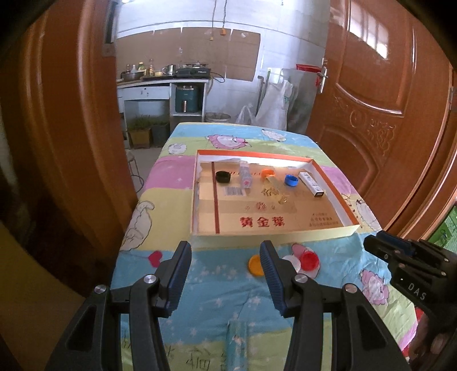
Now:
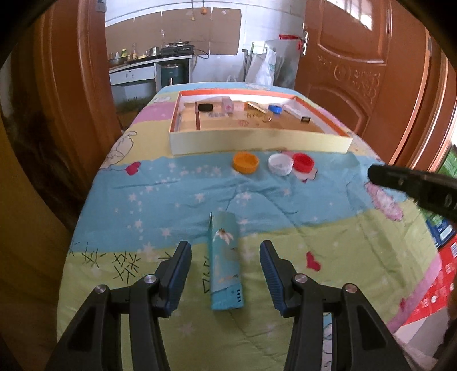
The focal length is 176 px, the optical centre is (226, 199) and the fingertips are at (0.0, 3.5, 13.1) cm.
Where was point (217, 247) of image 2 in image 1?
[232, 348]
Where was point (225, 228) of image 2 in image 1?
[238, 334]
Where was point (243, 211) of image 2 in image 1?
[253, 314]
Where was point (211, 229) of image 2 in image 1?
[228, 334]
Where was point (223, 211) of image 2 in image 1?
[238, 317]
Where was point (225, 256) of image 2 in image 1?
[238, 353]
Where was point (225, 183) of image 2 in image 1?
[240, 288]
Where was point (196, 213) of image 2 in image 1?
[216, 315]
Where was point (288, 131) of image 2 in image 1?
[300, 232]
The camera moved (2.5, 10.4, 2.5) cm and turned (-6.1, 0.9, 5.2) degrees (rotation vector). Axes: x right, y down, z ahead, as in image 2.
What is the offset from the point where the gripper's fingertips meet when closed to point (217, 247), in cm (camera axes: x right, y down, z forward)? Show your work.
Match in image 1: (232, 348)
Lens distortion: too large to triangulate
Depth by eye ≈ 12.7 cm
Right of the camera = (x − centre x) × depth ÷ focal length = (217 − 226) × 12.7 ÷ 176 = -0.6 cm
Down from the camera = (y − centre y) × depth ÷ focal length = (247 − 199) × 12.7 ÷ 176 = 3.5 cm
Offset = (right, down, depth) − fingertips = (-0.6, 3.5, 12.7) − (0.0, 3.5, 13.1) = (-0.6, 0.0, -0.4) cm
Would the fingertips close on that exact spot? yes
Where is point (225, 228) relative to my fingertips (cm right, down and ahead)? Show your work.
Match in image 1: (238, 334)
Lens distortion: too large to triangulate
Depth by eye ≈ 14.0 cm
Right of the camera = (x − centre x) × depth ÷ focal length = (225 − 226) × 14.0 ÷ 176 = -0.1 cm
Down from the camera = (y − centre y) × depth ÷ focal length = (228 − 199) × 14.0 ÷ 176 = 2.3 cm
Offset = (right, down, depth) − fingertips = (-0.1, 2.3, 14.0) − (0.0, 3.5, 13.1) = (-0.1, -1.2, 0.9) cm
Would the fingertips close on that exact spot? maybe
